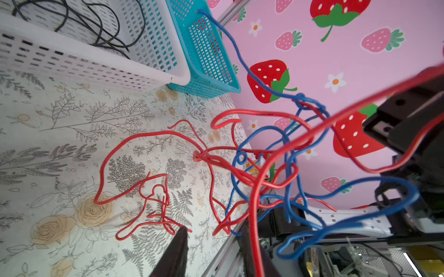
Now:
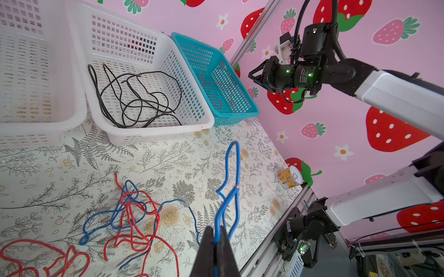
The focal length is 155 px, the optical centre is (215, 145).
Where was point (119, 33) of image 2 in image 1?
out of view
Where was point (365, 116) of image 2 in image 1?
[336, 120]
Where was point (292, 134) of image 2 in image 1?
[264, 125]
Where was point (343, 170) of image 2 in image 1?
[305, 168]
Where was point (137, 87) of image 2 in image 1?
out of view
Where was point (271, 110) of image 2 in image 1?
[248, 95]
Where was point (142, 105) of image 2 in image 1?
[68, 16]
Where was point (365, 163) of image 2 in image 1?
[325, 164]
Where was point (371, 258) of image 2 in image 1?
[308, 248]
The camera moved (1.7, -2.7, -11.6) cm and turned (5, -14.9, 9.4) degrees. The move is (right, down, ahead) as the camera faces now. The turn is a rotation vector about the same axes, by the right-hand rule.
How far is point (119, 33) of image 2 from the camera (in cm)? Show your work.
Same point in image 1: out of view, so can't triangulate
Estimated depth ≈ 42.6 cm
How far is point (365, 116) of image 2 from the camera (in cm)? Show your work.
Same point in image 1: (336, 120)
Lens distortion: small
With the camera's turn undone = (336, 120) rotated by (-5, 14.9, -9.4) degrees = (409, 100)
Disparity in x = 409 - 365 = 44 px
Pixels from centre = 409 - 215 = 194 px
Depth = (focal length · move right - pixels from centre · move ahead) / disparity = (155 · 1.7 - 194 · (-11.6)) / 44 = (263.5 - (-2250.4)) / 44 = 2513.9 / 44 = 57.1 cm
